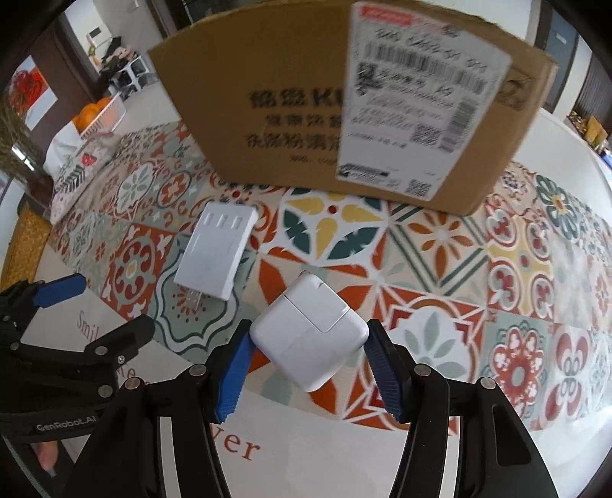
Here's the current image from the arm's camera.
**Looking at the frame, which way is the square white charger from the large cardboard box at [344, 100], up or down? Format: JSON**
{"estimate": "down"}

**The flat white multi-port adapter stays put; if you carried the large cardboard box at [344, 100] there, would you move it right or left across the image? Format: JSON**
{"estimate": "left"}

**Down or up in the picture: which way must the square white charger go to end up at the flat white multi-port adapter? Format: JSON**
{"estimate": "up"}

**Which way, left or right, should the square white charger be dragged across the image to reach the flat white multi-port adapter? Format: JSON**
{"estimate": "left"}

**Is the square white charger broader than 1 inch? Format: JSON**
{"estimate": true}

